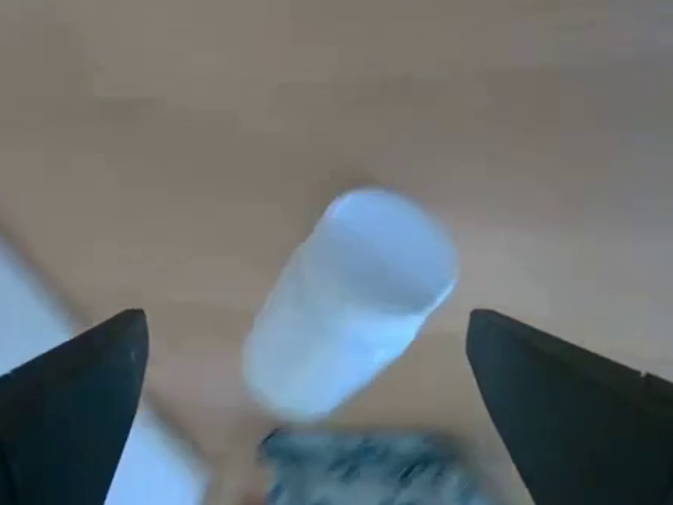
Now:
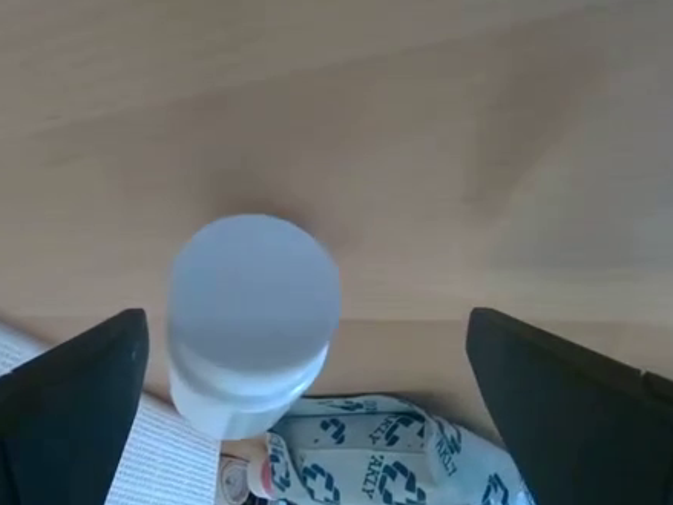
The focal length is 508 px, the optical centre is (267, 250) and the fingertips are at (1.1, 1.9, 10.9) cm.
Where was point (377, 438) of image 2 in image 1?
[392, 479]
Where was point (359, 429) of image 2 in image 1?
[372, 470]
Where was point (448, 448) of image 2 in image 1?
[463, 496]
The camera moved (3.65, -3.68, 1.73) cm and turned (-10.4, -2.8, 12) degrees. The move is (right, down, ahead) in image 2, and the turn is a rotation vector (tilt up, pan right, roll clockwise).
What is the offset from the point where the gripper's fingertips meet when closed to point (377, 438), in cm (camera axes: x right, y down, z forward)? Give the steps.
Match in image 1: (392, 479)
Lens distortion: small
Corrected for the turn = (392, 479) rotated by (10.4, 2.8, -12) degrees = (444, 347)
Parallax in y = 347 - 438 = -91 px
Pixels from centre = 347 - 250 = 97 px
Depth = (focal length * move down - pixels from centre * move ahead) / parallax = (508 * (-3.68) - 97 * 1.73) / (-91) = (-1869.44 - 167.81) / (-91) = -2037.25 / (-91) = 22.4 cm
Right of the camera = (x - centre x) * depth / focal length = (377 - 267) * 22.4 / 508 = 4.9 cm
Down from the camera = (y - centre y) * depth / focal length = (438 - 250) * 22.4 / 508 = 8.3 cm
From the fingertips = (right, down, depth) - fingertips = (4.9, 8.3, 22.4) - (1.1, 1.9, 10.9) = (3.8, 6.4, 11.5) cm
Between the fingers? no
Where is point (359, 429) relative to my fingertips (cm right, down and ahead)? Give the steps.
Match in image 1: (372, 470)
Lens distortion: small
Corrected for the turn = (372, 470) rotated by (10.4, 2.8, -12) degrees = (424, 343)
Parallax in y = 343 - 429 = -86 px
Pixels from centre = 343 - 250 = 93 px
Depth = (focal length * move down - pixels from centre * move ahead) / parallax = (508 * (-3.68) - 93 * 1.73) / (-86) = (-1869.44 - 160.89) / (-86) = -2030.33 / (-86) = 23.6 cm
Right of the camera = (x - centre x) * depth / focal length = (359 - 267) * 23.6 / 508 = 4.3 cm
Down from the camera = (y - centre y) * depth / focal length = (429 - 250) * 23.6 / 508 = 8.3 cm
From the fingertips = (right, down, depth) - fingertips = (4.3, 8.3, 23.6) - (1.1, 1.9, 10.9) = (3.2, 6.4, 12.7) cm
Between the fingers? no
